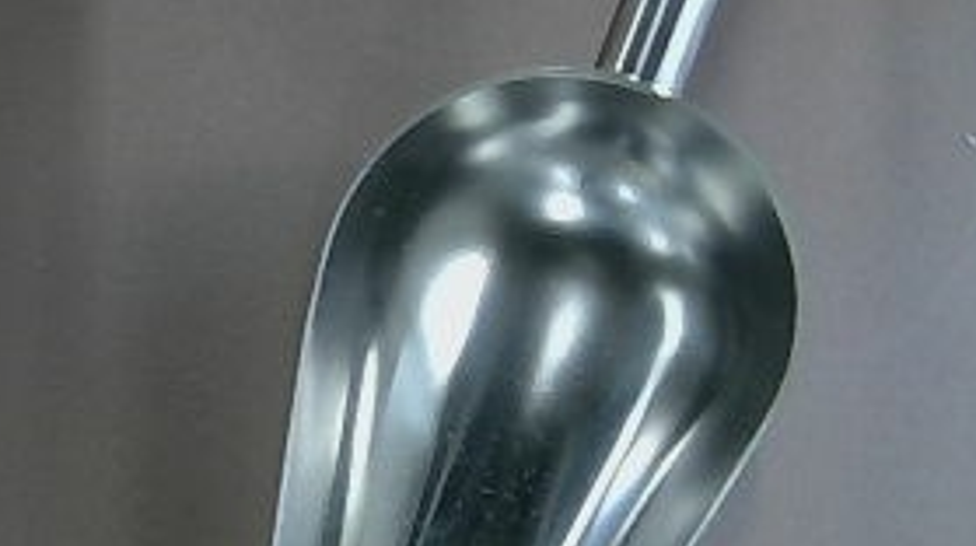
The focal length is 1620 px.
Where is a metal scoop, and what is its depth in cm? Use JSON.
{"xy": [547, 337], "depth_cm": 34.4}
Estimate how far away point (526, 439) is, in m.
0.342
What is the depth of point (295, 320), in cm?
37.3
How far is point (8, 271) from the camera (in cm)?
37.7
